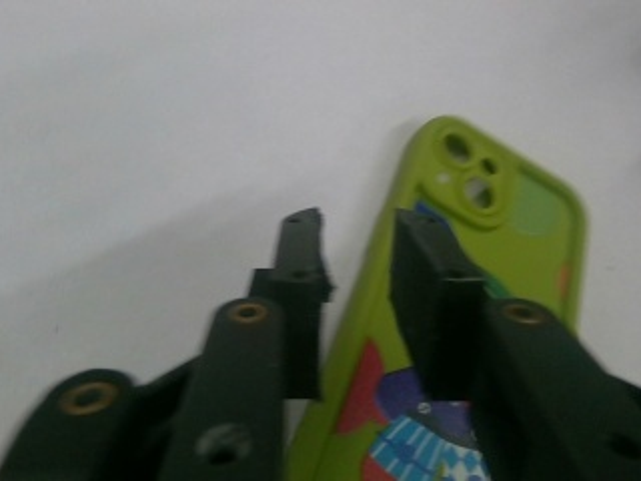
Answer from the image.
Order the surface at x=37, y=281 and the surface at x=329, y=315 by distance to the camera: which is closest? The surface at x=37, y=281
the surface at x=133, y=247 further than 66 millimeters from cam Yes
Find out if the surface at x=39, y=121 is farther than 190 millimeters from the camera No
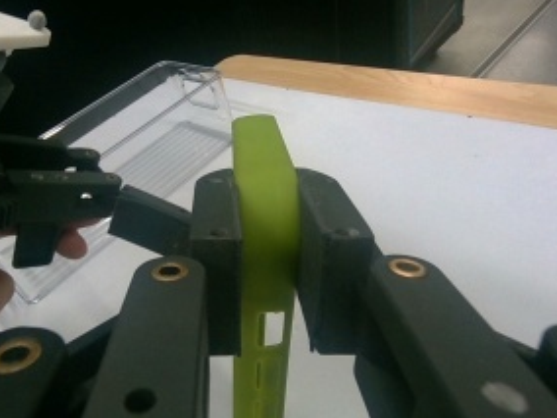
Order the surface at x=255, y=271 and the surface at x=210, y=71 by distance to the camera: which is closest? The surface at x=255, y=271
the surface at x=148, y=189 further than 300 millimeters from cam Yes
Find out if the surface at x=151, y=324 is farther than 30 millimeters from the camera Yes
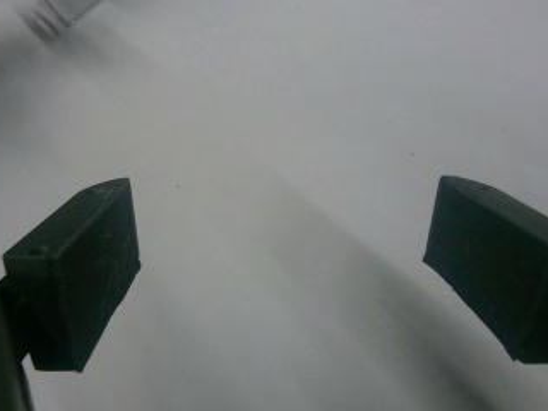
Order the surface at x=360, y=119 and the surface at x=79, y=244 by distance to the camera: which is closest? The surface at x=79, y=244
the surface at x=454, y=238 further than 200 millimeters from cam No
Find out if the surface at x=110, y=158 is farther than 90 millimeters from the camera Yes
